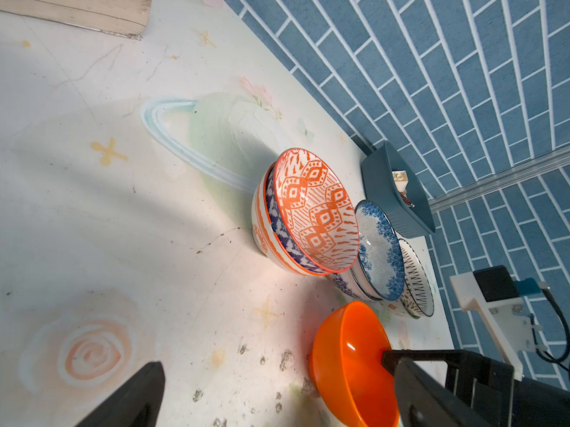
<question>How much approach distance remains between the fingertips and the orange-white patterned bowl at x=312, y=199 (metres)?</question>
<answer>0.200</answer>
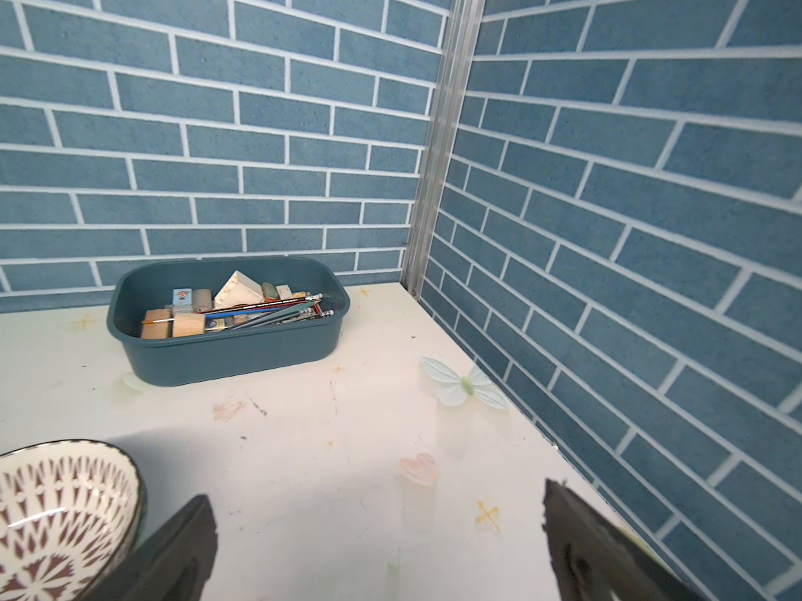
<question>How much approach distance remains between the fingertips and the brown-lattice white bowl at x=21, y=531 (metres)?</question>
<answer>0.062</answer>
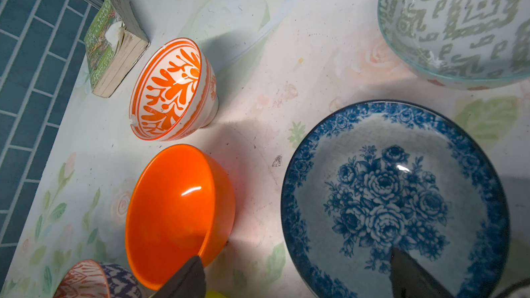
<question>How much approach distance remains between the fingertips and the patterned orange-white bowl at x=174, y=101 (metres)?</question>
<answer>0.205</answer>
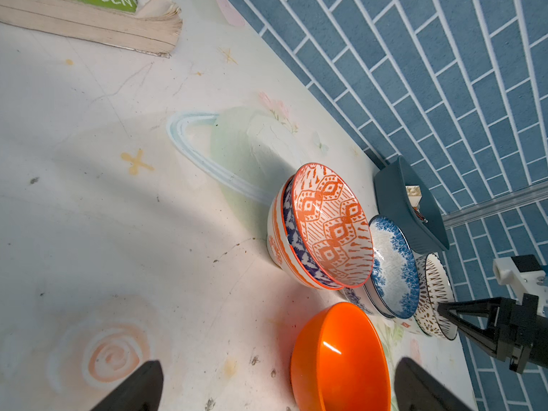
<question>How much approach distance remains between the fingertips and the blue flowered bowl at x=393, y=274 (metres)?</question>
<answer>0.198</answer>
